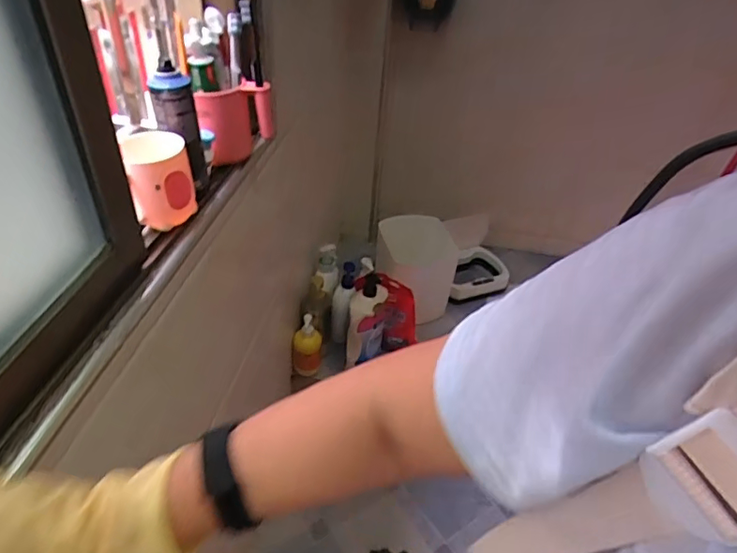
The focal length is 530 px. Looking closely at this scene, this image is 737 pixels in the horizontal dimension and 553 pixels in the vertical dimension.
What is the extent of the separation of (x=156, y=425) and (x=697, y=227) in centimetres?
154.7

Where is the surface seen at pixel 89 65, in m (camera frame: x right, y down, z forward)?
(-0.253, -0.192, 0.477)

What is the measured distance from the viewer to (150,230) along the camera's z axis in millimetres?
679

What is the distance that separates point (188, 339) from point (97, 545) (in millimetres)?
1165

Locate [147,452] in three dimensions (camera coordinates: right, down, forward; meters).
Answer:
(-0.614, 0.489, 1.464)

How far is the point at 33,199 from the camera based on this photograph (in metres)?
0.474

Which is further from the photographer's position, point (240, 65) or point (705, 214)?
point (240, 65)

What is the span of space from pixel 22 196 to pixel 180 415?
116.7 cm

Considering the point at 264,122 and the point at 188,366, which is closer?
the point at 264,122

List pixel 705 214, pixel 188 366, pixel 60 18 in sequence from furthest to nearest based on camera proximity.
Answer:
pixel 188 366 → pixel 60 18 → pixel 705 214

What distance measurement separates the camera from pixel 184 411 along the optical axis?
1511 millimetres

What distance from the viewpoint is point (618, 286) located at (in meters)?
0.187

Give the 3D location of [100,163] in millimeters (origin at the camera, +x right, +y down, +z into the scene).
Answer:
(-264, -111, 519)

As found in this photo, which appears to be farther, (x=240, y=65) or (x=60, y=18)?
(x=240, y=65)

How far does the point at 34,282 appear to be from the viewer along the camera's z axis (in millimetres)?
479

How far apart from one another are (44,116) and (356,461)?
403 millimetres

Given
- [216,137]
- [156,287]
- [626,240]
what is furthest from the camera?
[216,137]

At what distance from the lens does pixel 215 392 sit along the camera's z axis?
60.34 inches

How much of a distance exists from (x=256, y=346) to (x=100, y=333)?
101.0 centimetres

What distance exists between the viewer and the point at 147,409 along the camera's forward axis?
1456 millimetres

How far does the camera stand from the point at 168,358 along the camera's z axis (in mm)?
1448

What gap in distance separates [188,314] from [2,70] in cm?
104.2

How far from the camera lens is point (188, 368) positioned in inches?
58.23
